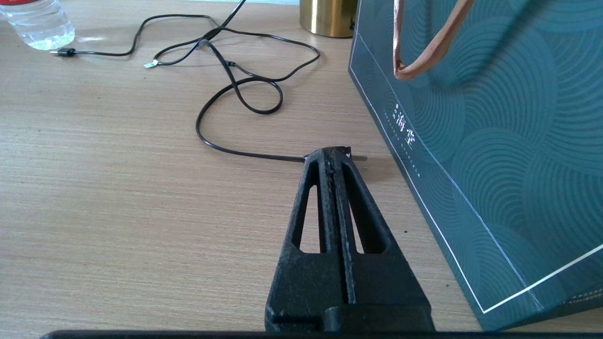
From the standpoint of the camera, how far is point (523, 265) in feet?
0.537

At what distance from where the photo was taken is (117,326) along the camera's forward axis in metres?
0.198

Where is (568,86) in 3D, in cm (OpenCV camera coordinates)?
(11.2, -3.5, 12.6)

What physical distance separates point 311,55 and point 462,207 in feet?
0.956

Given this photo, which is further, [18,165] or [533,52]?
[18,165]

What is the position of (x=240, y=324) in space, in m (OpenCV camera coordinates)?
(-0.041, 0.101, 0.198)

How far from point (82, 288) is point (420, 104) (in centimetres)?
28.5

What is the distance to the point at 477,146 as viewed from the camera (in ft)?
0.600

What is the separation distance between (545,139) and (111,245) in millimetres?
290

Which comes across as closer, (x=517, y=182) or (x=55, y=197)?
(x=517, y=182)

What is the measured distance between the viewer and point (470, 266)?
0.206m

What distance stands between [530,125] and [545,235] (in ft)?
0.179

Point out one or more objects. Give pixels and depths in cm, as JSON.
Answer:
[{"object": "teal paper bag", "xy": [495, 141], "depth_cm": 16.9}]

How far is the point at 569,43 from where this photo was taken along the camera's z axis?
0.123 m

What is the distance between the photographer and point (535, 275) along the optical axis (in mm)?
157

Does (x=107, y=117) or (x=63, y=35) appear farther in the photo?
(x=63, y=35)

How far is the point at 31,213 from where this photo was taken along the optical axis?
0.256 m

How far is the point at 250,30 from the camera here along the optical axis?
0.461 metres
